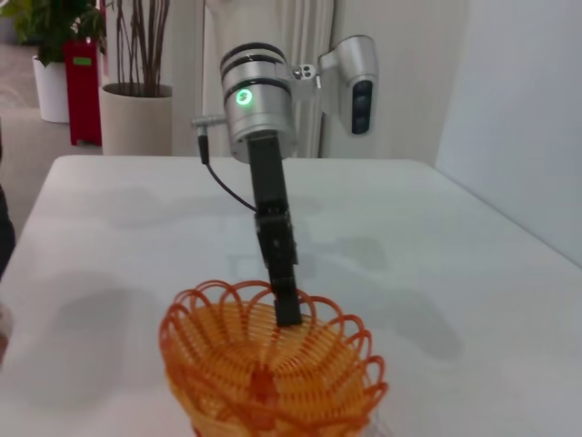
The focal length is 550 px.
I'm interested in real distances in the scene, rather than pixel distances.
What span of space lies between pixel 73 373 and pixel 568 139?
0.578m

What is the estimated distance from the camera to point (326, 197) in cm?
76.5

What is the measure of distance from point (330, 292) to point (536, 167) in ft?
1.147

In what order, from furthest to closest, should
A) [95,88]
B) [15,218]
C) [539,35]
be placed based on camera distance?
[95,88], [15,218], [539,35]

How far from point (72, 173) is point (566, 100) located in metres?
0.642

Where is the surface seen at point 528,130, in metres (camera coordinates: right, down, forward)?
(0.299, -0.115, 0.716)

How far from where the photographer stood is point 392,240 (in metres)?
0.648

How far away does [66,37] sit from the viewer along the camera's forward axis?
2.904 meters

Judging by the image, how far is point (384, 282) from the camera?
0.552 metres

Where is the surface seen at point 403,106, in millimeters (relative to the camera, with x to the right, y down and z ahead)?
(213, -225, 1103)

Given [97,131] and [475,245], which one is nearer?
[475,245]

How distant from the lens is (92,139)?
3.106m

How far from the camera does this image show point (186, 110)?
2017 mm

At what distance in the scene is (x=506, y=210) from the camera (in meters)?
0.757

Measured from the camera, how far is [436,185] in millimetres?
854

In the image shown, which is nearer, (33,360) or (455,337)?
(33,360)

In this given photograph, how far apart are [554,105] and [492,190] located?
0.503 ft
